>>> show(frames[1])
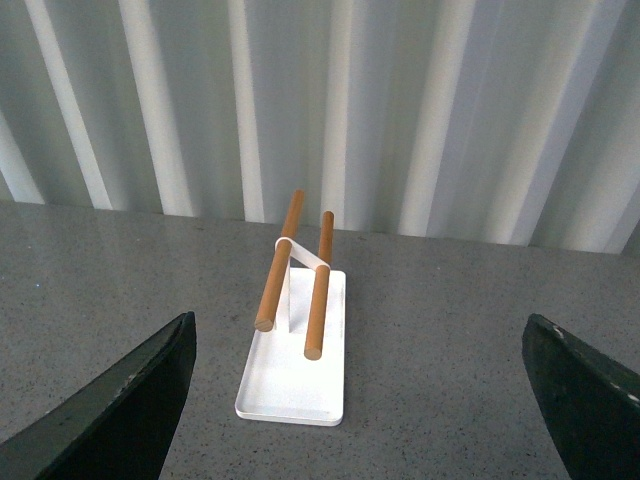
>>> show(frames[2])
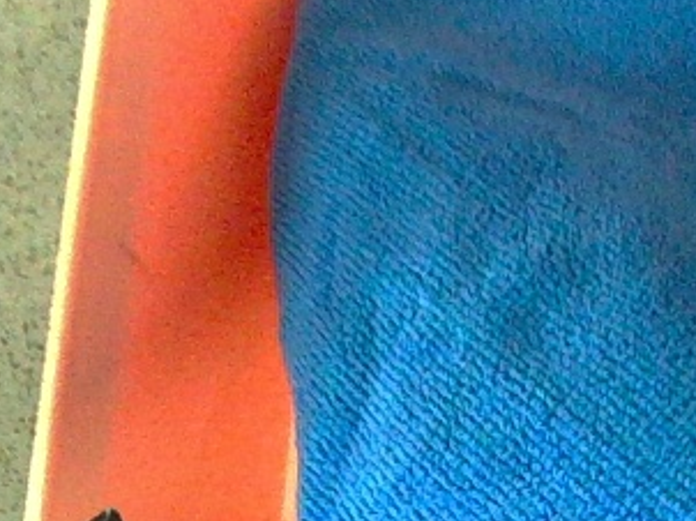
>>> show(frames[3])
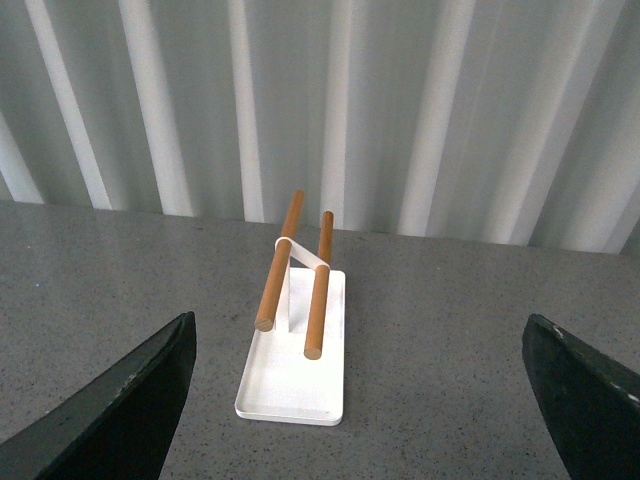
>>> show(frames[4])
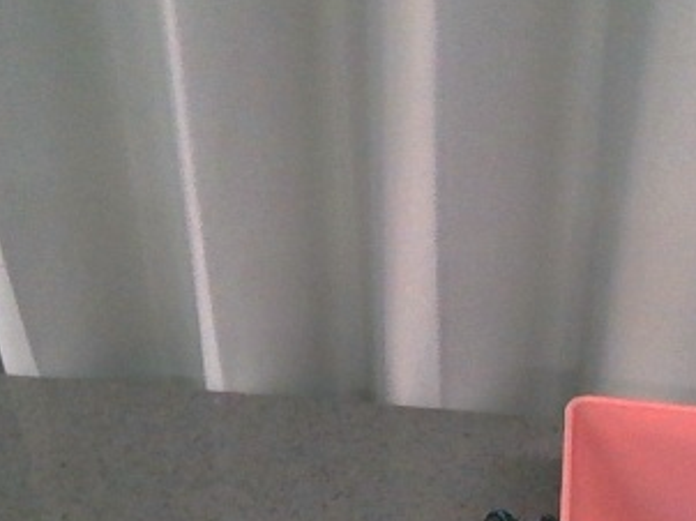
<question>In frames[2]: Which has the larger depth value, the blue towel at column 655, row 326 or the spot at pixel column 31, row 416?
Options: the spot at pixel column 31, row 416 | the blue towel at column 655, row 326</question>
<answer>the spot at pixel column 31, row 416</answer>
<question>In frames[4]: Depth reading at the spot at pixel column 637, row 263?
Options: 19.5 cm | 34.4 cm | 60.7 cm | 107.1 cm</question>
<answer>60.7 cm</answer>
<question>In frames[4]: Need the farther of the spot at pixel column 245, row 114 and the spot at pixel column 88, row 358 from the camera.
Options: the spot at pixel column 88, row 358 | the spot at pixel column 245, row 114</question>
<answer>the spot at pixel column 88, row 358</answer>
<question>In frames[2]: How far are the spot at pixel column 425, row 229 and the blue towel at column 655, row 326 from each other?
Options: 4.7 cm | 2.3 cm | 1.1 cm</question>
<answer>4.7 cm</answer>
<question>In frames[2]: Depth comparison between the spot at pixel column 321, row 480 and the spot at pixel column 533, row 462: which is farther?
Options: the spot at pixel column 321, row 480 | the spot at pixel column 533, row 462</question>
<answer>the spot at pixel column 321, row 480</answer>
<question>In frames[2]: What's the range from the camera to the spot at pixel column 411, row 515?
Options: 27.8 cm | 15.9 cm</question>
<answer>15.9 cm</answer>
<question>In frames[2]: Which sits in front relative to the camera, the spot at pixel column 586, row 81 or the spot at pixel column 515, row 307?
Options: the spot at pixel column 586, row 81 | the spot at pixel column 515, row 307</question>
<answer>the spot at pixel column 515, row 307</answer>
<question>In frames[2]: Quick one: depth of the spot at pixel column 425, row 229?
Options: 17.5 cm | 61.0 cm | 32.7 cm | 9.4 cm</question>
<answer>17.5 cm</answer>
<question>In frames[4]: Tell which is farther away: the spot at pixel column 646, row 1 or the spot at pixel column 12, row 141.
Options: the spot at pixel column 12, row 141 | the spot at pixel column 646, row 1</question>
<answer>the spot at pixel column 12, row 141</answer>
